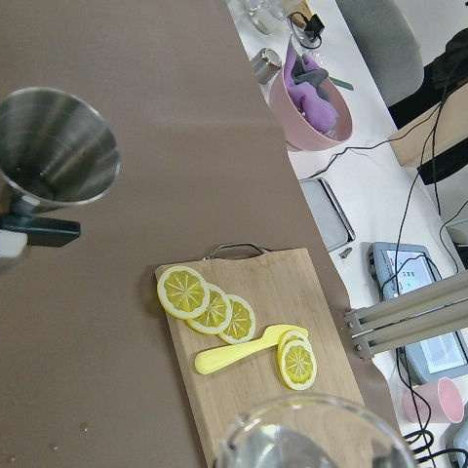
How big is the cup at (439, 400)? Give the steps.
Physical size ≈ 10.0 cm
Opposite edges: (403, 400), (461, 400)
Apparent size = 461 − 403 = 58 px
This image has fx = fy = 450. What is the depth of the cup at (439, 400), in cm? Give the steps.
Distance = focal length × physical size ÷ apparent size = 450 × 10.0 ÷ 58 = 77.6 cm
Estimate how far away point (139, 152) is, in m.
0.545
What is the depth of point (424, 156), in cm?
121.8
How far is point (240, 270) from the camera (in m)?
0.544
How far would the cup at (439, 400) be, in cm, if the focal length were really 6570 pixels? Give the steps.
Distance = focal length × physical size ÷ apparent size = 6570 × 10.0 ÷ 58 = 1132.8 cm
